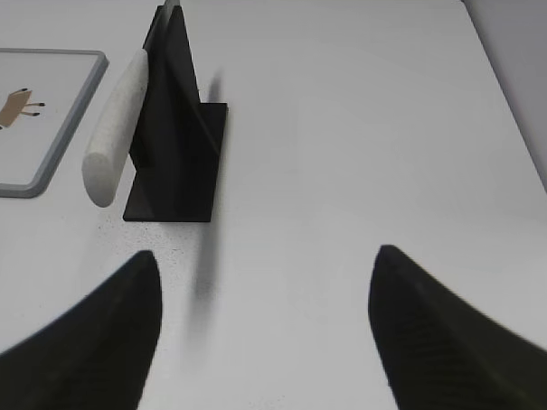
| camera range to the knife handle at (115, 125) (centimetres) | 26.6 |
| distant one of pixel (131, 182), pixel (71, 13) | pixel (71, 13) |
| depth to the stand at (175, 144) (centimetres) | 38.2 |
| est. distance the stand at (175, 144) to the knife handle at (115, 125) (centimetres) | 11.6 |
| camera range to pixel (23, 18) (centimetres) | 60.1 |
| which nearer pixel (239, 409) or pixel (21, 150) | pixel (239, 409) |
